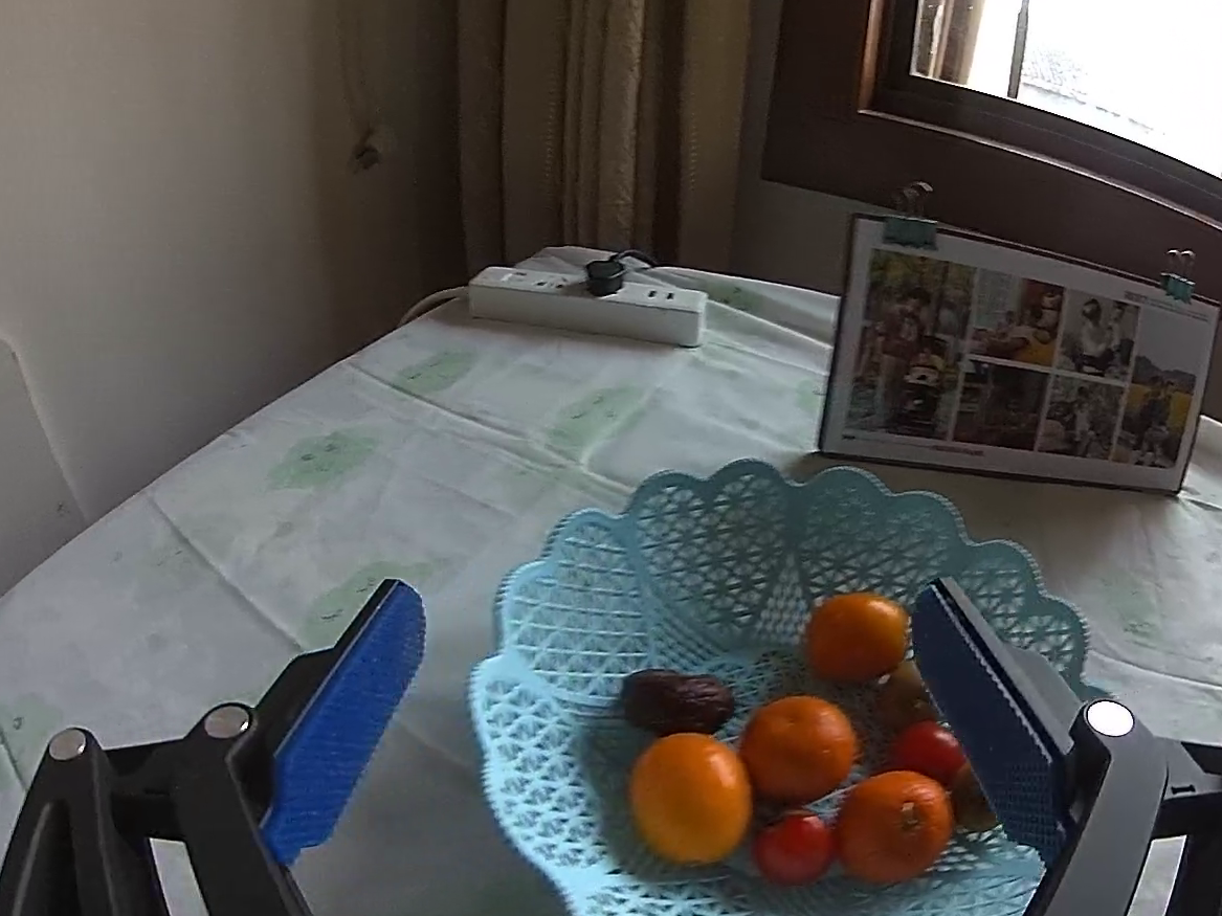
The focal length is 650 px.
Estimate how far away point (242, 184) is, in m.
0.545
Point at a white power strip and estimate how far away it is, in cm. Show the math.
Location: (648, 312)
Opposite edges: (468, 287), (704, 320)
Span in the image = sqrt((704 - 468)^2 + (320 - 287)^2) = 238 px
Physical span: about 19.0 cm
Depth = focal length * physical span / span in the image = 650 * 19.0 / 238 = 51.9 cm
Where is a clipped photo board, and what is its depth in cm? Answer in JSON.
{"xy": [974, 355], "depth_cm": 35.6}
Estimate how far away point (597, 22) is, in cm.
63.1
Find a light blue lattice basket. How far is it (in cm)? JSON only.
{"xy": [707, 577], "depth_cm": 26.4}
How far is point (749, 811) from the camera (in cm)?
16.7
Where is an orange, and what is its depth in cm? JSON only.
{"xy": [800, 742], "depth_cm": 18.1}
